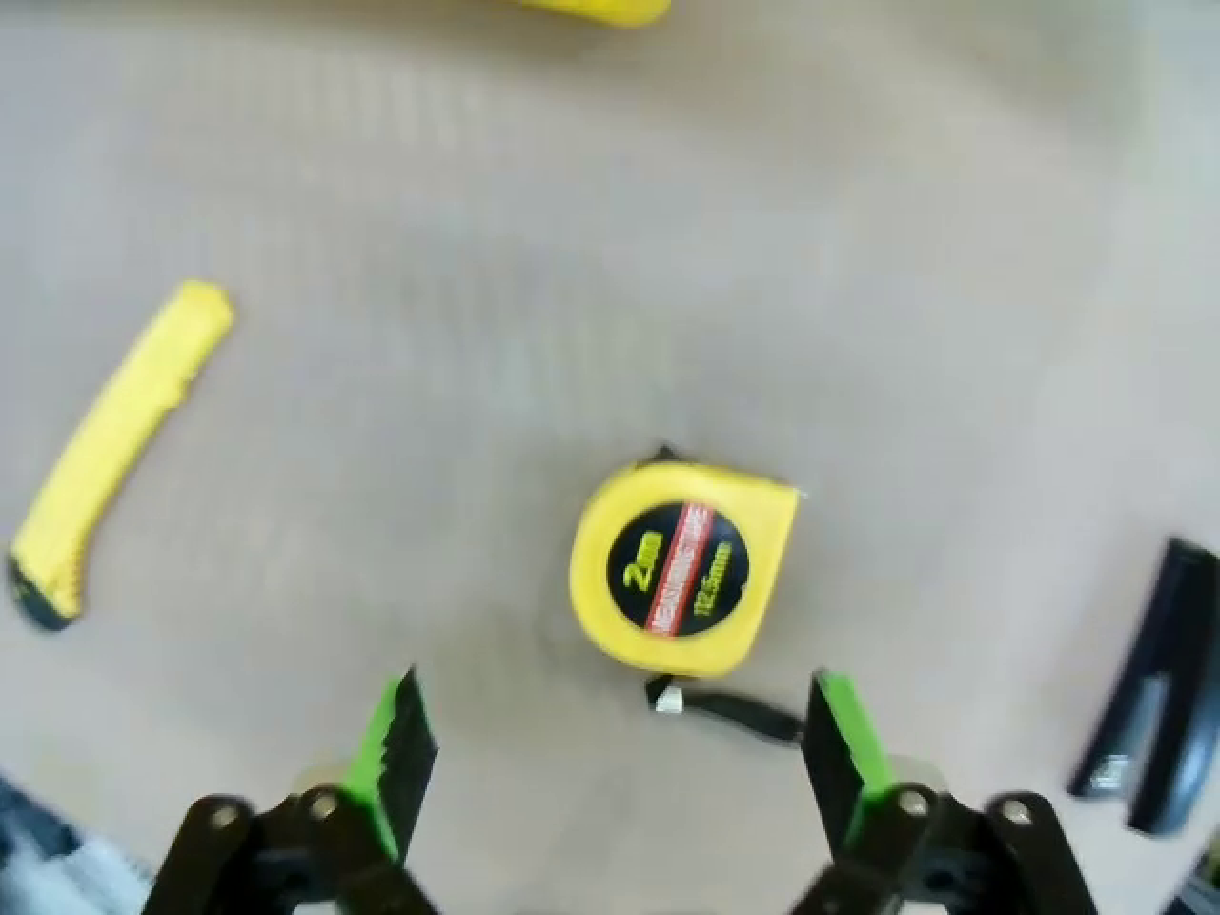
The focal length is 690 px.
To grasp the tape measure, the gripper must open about 5.7 cm.
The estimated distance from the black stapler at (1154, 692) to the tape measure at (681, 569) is 21.3 cm.
